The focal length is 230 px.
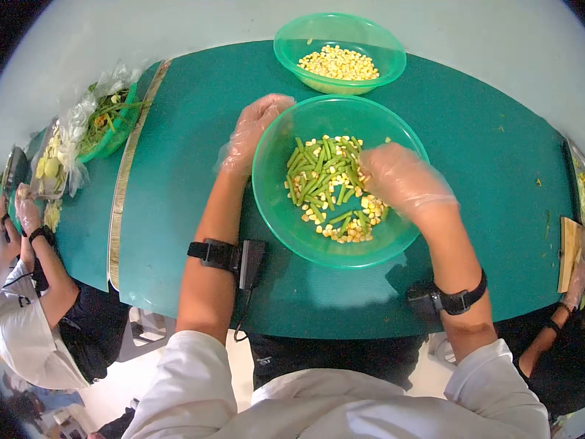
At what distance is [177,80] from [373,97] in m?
0.436

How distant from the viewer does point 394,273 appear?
1.046 ft

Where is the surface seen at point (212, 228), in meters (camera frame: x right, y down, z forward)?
(-0.108, 0.011, 0.289)

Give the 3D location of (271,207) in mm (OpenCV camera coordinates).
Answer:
(-27, -15, 288)

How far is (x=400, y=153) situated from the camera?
0.233 metres

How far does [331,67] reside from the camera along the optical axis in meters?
0.361

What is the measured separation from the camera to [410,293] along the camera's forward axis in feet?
1.043

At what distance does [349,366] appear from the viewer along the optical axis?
0.398 meters

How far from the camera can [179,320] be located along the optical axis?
25.8 cm

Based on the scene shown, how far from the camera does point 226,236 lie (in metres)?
0.293

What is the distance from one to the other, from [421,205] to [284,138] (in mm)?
217

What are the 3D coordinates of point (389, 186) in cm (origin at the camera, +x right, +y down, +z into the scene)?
(10.5, -3.7, 22.6)

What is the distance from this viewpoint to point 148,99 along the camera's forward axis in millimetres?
412

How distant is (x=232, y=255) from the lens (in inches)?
11.50

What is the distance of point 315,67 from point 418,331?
0.554 m
